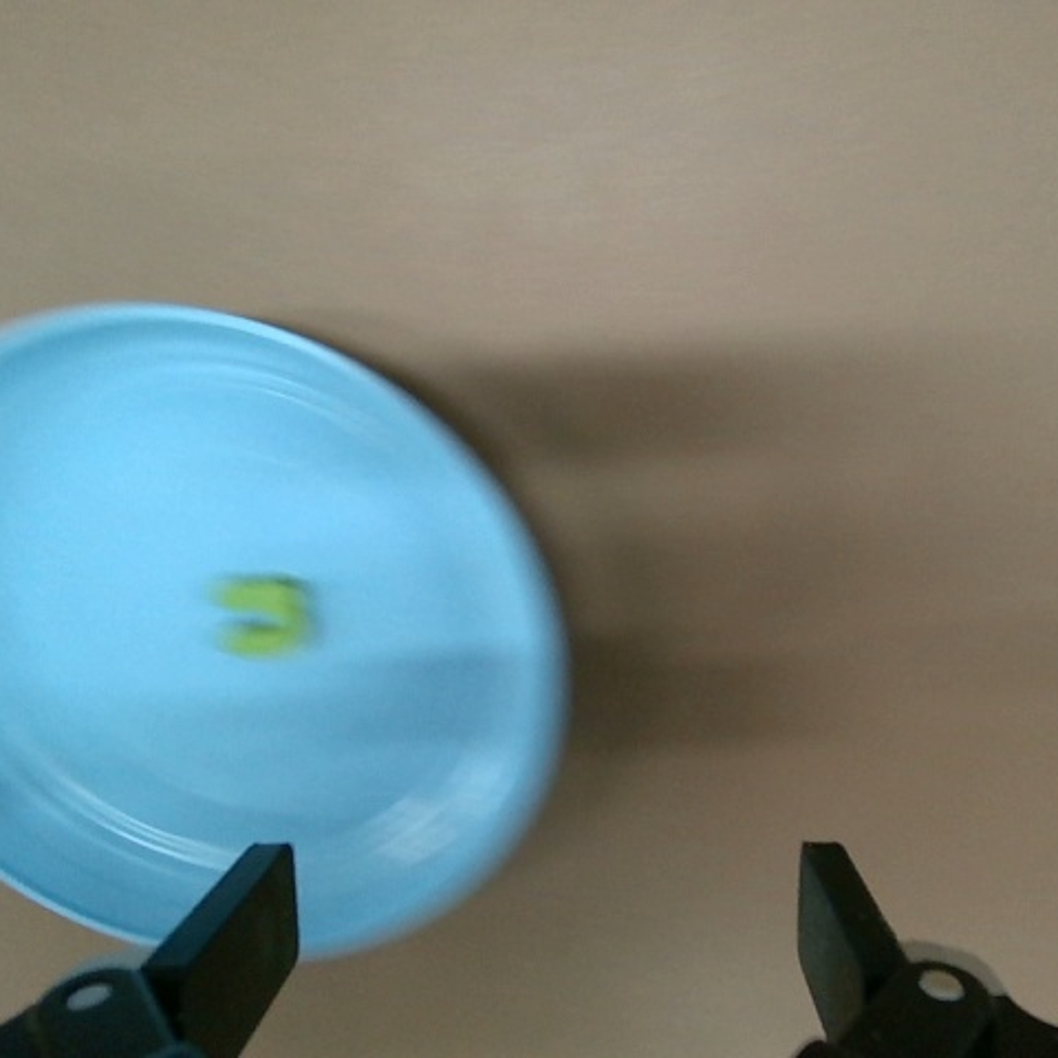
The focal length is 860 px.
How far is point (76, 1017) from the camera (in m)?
0.099
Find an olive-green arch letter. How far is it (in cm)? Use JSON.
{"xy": [261, 616], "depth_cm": 25.1}
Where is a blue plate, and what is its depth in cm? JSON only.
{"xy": [113, 441], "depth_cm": 23.9}
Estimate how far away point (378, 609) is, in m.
0.253
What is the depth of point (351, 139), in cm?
22.1
